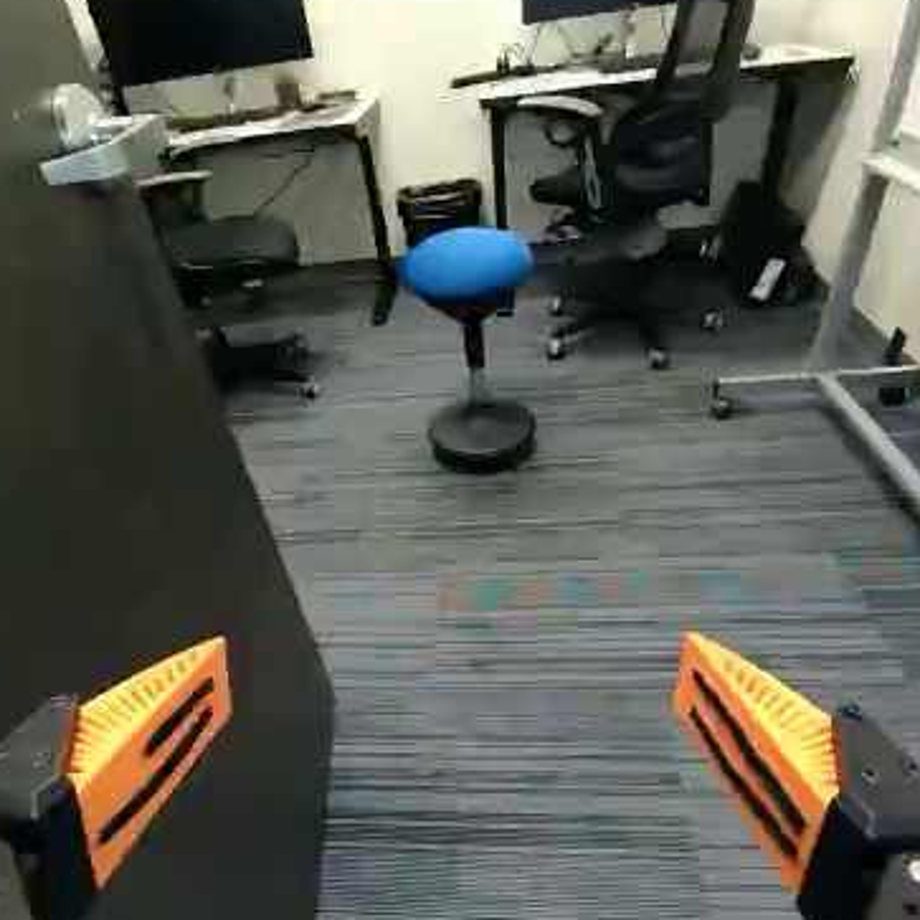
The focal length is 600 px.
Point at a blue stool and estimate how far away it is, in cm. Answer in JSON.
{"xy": [470, 272], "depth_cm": 137.9}
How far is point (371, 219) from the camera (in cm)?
288.9
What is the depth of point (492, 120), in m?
2.37
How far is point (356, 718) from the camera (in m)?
1.20
